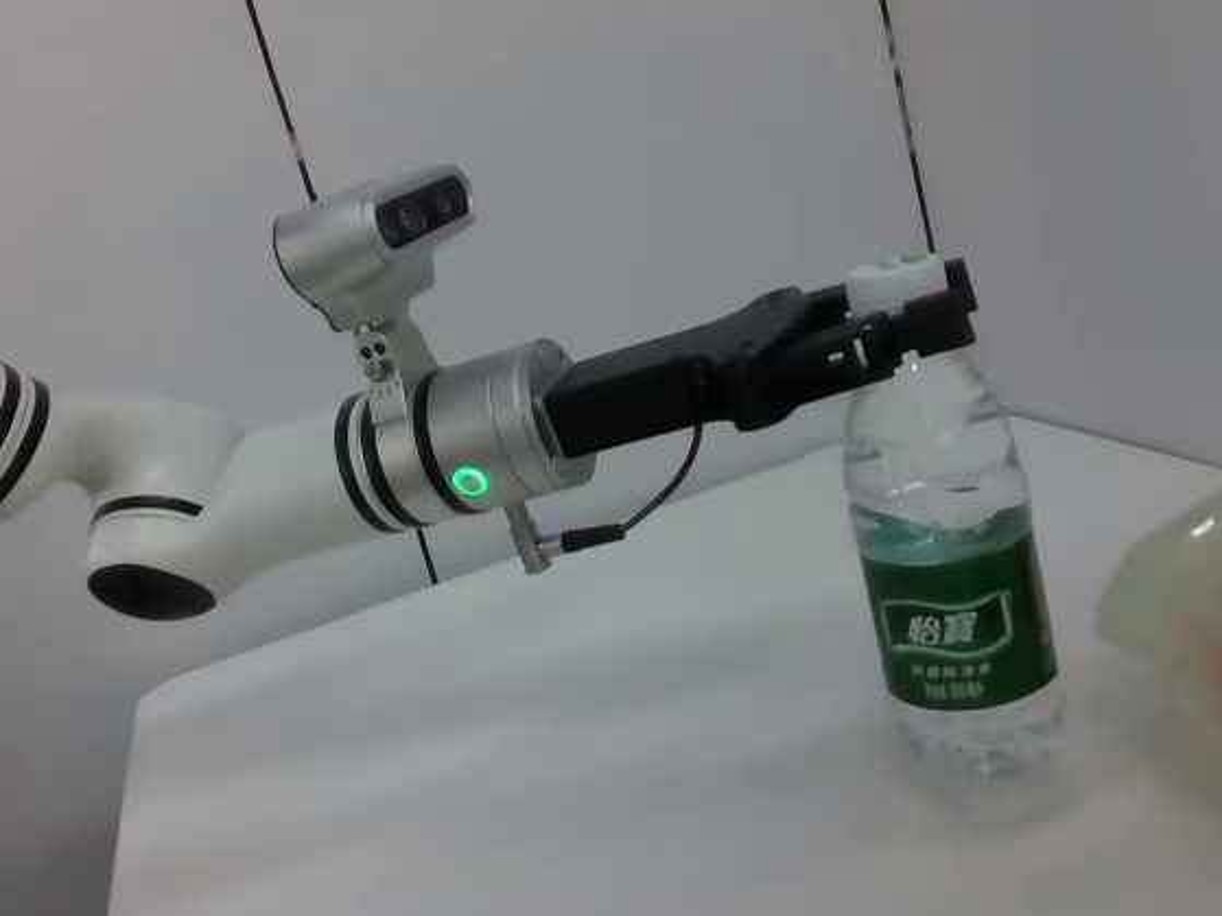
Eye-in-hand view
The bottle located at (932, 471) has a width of 2.3 inches.
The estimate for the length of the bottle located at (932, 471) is 6.0 inches.
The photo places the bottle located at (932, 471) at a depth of 17.6 inches.
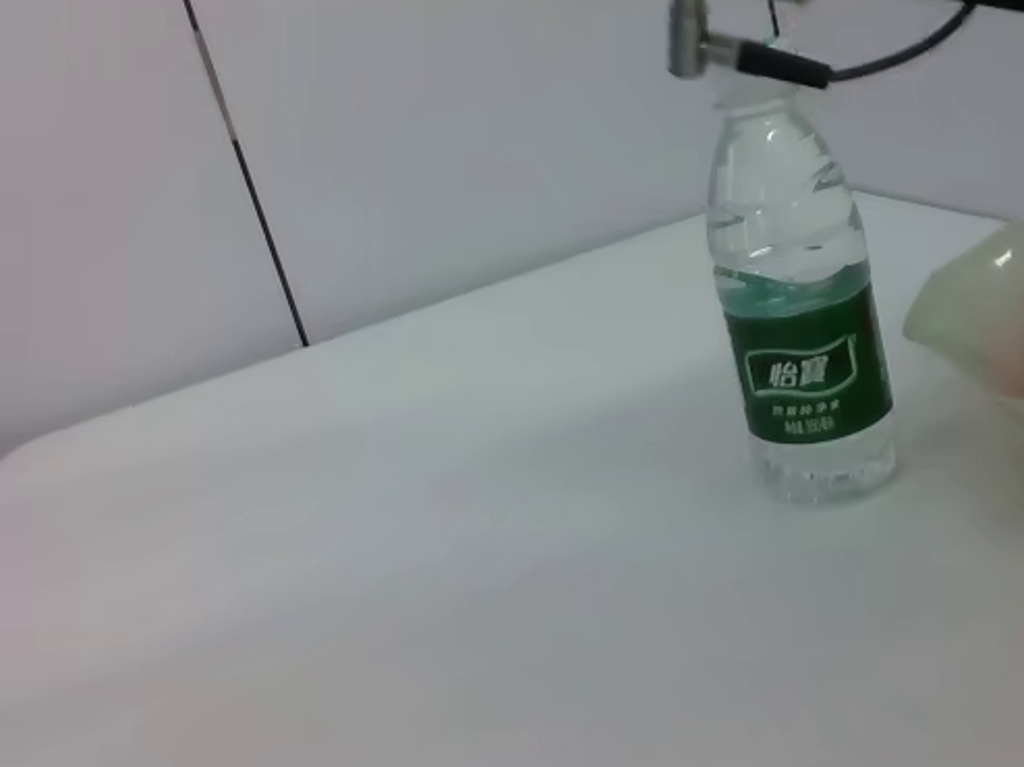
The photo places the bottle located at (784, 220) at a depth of 18.3 inches.
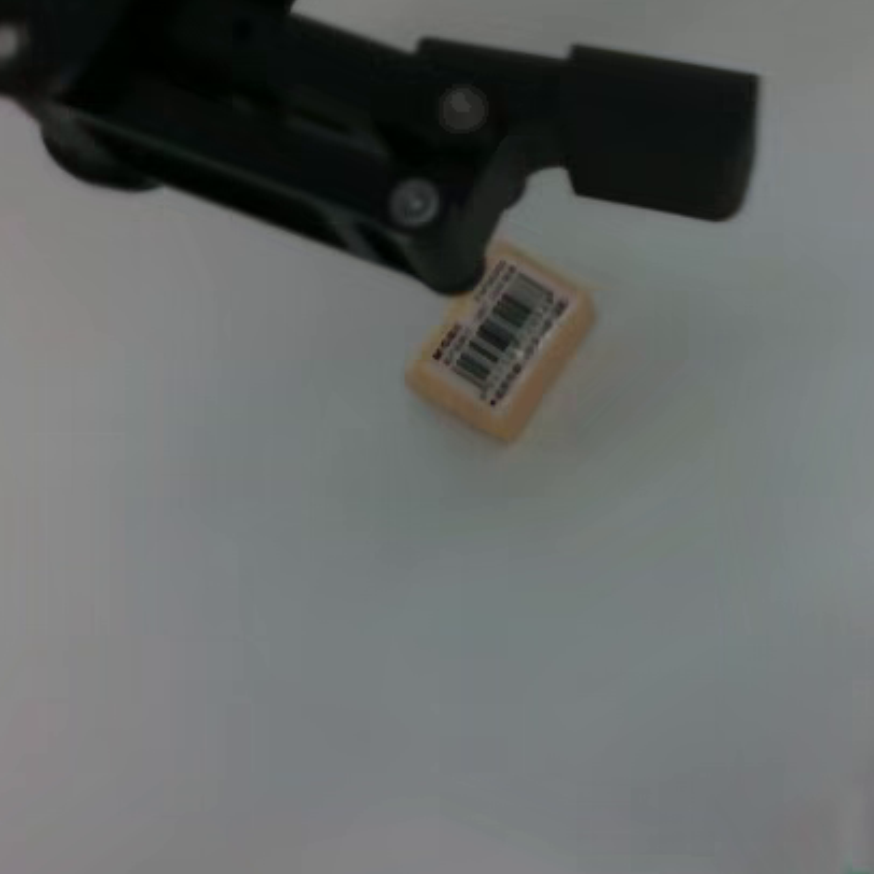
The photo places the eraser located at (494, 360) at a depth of 9.3 inches.
